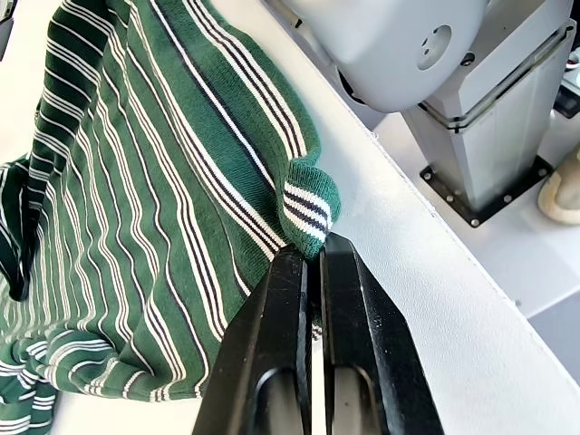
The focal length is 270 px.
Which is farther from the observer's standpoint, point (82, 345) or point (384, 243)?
point (82, 345)

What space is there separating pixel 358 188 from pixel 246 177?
4.7 cm

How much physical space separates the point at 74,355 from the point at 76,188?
0.512 feet

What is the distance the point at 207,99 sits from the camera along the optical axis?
0.438 ft

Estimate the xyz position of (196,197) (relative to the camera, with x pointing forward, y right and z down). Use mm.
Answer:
(143, -54, -18)

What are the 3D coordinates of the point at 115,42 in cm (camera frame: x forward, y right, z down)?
(22.9, -15.4, -15.9)

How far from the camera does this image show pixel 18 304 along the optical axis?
337 mm

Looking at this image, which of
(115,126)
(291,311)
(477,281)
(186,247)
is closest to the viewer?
(291,311)

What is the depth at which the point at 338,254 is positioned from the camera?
76 mm

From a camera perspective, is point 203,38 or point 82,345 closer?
point 203,38

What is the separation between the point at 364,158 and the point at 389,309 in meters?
0.072

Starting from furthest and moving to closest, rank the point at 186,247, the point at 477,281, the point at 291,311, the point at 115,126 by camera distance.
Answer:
1. the point at 115,126
2. the point at 186,247
3. the point at 477,281
4. the point at 291,311

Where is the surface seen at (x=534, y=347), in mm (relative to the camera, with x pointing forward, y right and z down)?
(89, 76, 37)

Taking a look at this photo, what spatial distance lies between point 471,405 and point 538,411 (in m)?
0.019

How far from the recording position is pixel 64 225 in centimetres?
26.9

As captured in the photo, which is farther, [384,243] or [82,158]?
[82,158]

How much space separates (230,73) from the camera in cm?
13.0

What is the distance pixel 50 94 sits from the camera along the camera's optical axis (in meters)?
0.249

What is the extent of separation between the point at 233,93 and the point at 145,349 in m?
0.153

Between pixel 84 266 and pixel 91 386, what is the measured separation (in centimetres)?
10.5

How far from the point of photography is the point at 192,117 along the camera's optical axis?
13.6 cm

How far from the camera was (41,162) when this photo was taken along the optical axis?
0.956 feet

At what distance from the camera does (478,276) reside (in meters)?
0.096
